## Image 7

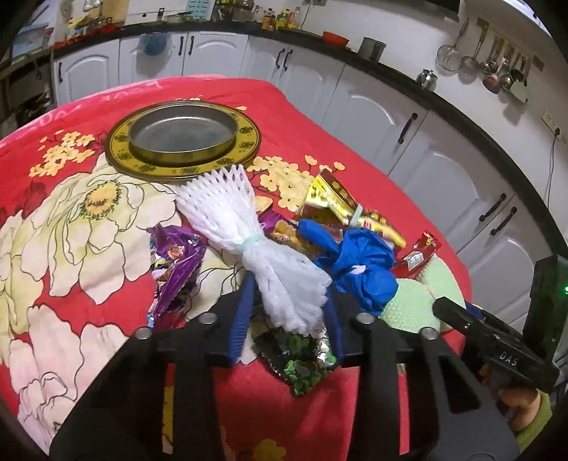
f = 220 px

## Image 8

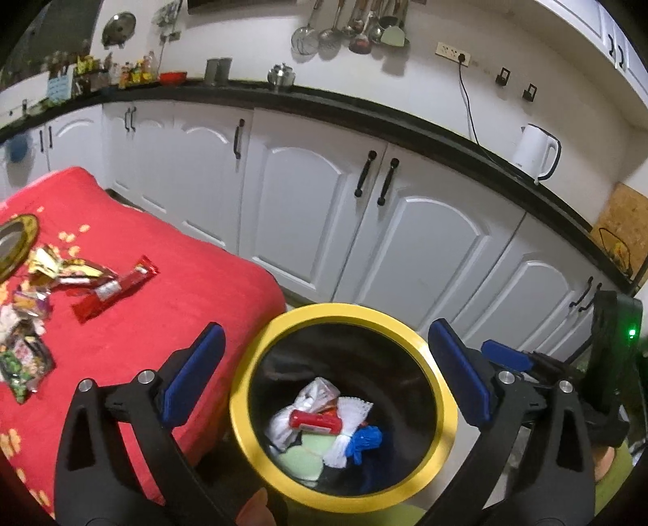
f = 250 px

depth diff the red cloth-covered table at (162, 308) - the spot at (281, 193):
-51.3 cm
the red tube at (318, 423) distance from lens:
35.1 cm
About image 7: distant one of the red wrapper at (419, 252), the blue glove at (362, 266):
the red wrapper
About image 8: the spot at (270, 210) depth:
76.4 cm
